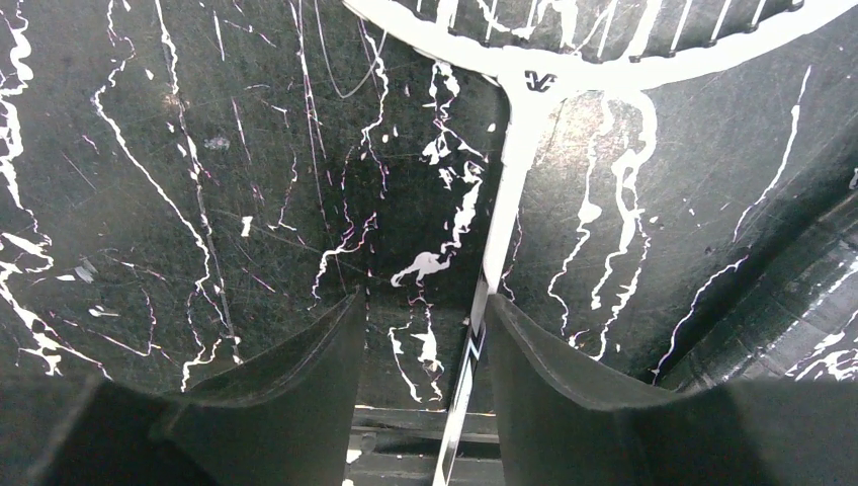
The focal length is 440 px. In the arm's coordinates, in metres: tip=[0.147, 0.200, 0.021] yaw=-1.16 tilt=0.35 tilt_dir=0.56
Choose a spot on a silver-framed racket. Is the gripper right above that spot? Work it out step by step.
Silver-framed racket: at (511, 172)
Where the gripper would land: (426, 286)
Gap right in the image ≈ 0.026 m
Gap up in the image ≈ 0.044 m
Image right, in the arm's axes = (cos(yaw), sin(yaw)) = (cos(-1.16), sin(-1.16)) = (0.399, -0.917)
Image up, in the arm's axes = (-sin(yaw), cos(yaw)) = (0.917, 0.399)
Move = gap right × image right + gap up × image up = 0.026 × (0.399, -0.917) + 0.044 × (0.917, 0.399) = (0.051, -0.006) m
Target = tip + move = (0.147, 0.200) + (0.051, -0.006) = (0.198, 0.194) m
Length of the move = √(0.051² + (-0.006)²) = 0.051 m
Lined up (within 0.02 m)? 0.051 ≥ 0.02, so no
